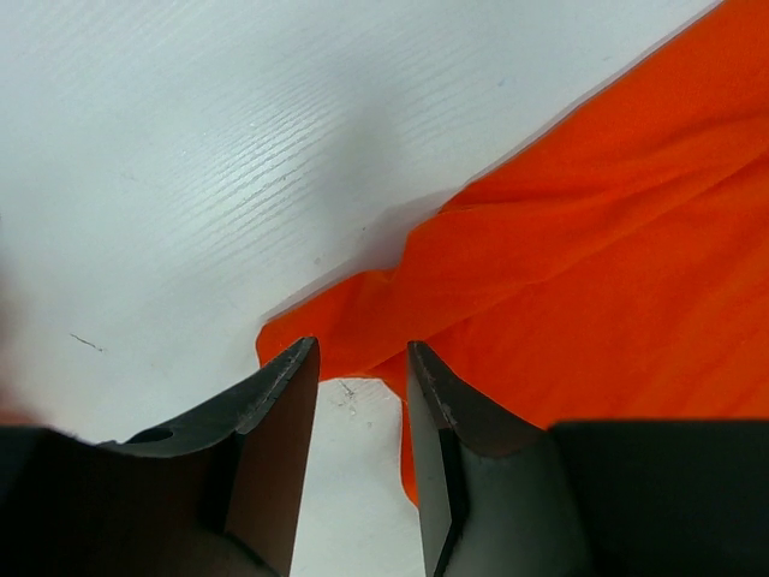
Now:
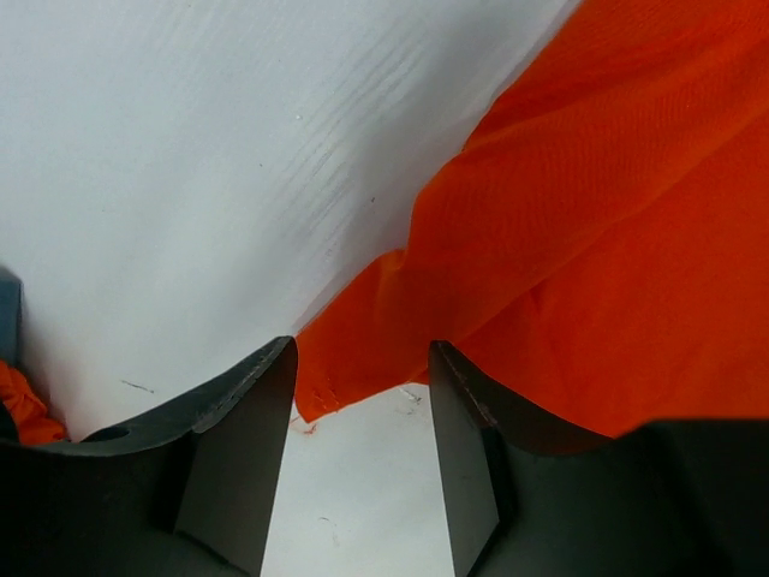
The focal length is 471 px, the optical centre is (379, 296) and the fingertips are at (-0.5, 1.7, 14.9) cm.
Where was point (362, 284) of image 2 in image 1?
[343, 289]
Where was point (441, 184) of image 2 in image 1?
[427, 230]
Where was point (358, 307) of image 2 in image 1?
[336, 306]
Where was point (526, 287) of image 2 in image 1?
[462, 317]
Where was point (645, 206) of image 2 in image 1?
[546, 279]
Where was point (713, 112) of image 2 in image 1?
[594, 230]
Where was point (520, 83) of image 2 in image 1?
[487, 178]
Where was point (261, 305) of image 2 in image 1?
[242, 290]
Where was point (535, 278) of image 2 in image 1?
[469, 311]
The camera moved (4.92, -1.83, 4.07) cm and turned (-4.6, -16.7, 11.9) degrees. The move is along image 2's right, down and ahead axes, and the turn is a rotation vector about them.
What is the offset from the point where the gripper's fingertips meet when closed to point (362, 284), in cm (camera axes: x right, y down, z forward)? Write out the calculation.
Same point in image 1: (343, 289)
Lens distortion: small
Corrected for the turn = (343, 289) rotated by (4.6, 16.7, -11.9) degrees = (476, 244)
Disparity in x = 476 - 362 = 114 px
Pixels from centre = 476 - 379 = 97 px
Depth = (focal length × move right - pixels from centre × move ahead) / disparity = (471 × 4.92 - 97 × 4.07) / 114 = (2317.32 - 394.79) / 114 = 1922.53 / 114 = 16.9 cm
Right of the camera = (x - centre x) × depth / focal length = (362 - 379) × 16.9 / 471 = -0.6 cm
Down from the camera = (y - centre y) × depth / focal length = (284 - 296) × 16.9 / 471 = -0.4 cm
From the fingertips = (right, down, depth) - fingertips = (-0.6, -0.4, 16.9) - (-0.5, 1.7, 14.9) = (-0.1, -2.1, 2.0) cm
Between the fingers? no
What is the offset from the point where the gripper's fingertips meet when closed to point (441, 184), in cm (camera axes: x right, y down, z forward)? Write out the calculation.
Same point in image 1: (427, 230)
Lens distortion: small
Corrected for the turn = (427, 230) rotated by (4.6, 16.7, -11.9) degrees = (555, 160)
Disparity in x = 555 - 441 = 114 px
Pixels from centre = 555 - 379 = 176 px
Depth = (focal length × move right - pixels from centre × move ahead) / disparity = (471 × 4.92 - 176 × 4.07) / 114 = (2317.32 - 716.32) / 114 = 1601 / 114 = 14.0 cm
Right of the camera = (x - centre x) × depth / focal length = (441 - 379) × 14.0 / 471 = 1.8 cm
Down from the camera = (y - centre y) × depth / focal length = (184 - 296) × 14.0 / 471 = -3.3 cm
From the fingertips = (right, down, depth) - fingertips = (1.8, -3.3, 14.0) - (-0.5, 1.7, 14.9) = (2.3, -5.0, -0.9) cm
Between the fingers? no
